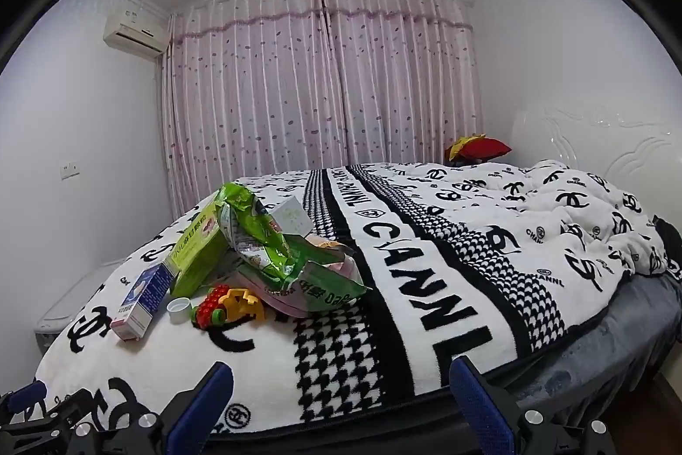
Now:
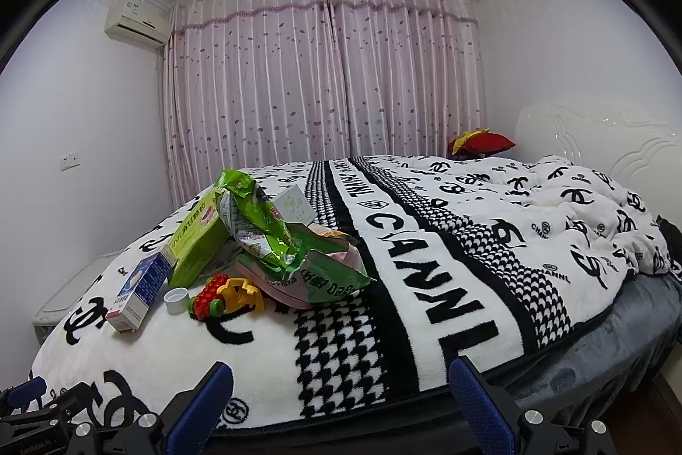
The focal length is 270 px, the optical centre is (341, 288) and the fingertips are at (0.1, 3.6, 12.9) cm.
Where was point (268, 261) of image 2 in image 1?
[267, 272]
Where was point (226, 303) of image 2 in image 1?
[228, 312]
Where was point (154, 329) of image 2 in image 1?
[158, 337]
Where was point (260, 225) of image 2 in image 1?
[259, 237]
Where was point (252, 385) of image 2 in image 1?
[253, 391]
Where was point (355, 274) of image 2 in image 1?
[351, 284]
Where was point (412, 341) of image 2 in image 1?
[407, 348]
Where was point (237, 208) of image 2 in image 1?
[237, 221]
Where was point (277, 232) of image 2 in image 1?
[276, 244]
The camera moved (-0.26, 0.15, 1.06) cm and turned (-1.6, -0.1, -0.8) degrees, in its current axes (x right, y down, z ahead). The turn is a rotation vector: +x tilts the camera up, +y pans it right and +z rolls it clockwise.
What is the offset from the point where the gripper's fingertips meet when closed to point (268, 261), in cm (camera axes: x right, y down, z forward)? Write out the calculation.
Same point in image 1: (267, 272)
Lens distortion: small
Corrected for the turn = (267, 272) rotated by (1.6, 0.1, 0.8) degrees = (268, 263)
Shift in y = 263 - 261 = 2 px, too small to triangulate
Depth by eye ≈ 24.1 cm
Right of the camera ≈ -6.7 cm
Down from the camera ≈ -2.5 cm
From the fingertips = (right, down, depth) - fingertips = (-6.7, -2.5, 24.1) - (0.1, 3.6, 12.9) = (-6.8, -6.1, 11.2) cm
Between the fingers? no
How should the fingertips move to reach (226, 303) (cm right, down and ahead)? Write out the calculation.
Same point in image 1: (228, 312)
Lens distortion: small
Corrected for the turn = (228, 312) rotated by (1.6, 0.1, 0.8) degrees = (229, 303)
Shift in x = 229 - 226 = 3 px, too small to triangulate
Depth by eye ≈ 27.0 cm
Right of the camera ≈ -12.3 cm
Down from the camera ≈ 1.6 cm
From the fingertips = (right, down, depth) - fingertips = (-12.3, 1.6, 27.0) - (0.1, 3.6, 12.9) = (-12.4, -2.0, 14.1) cm
Between the fingers? no
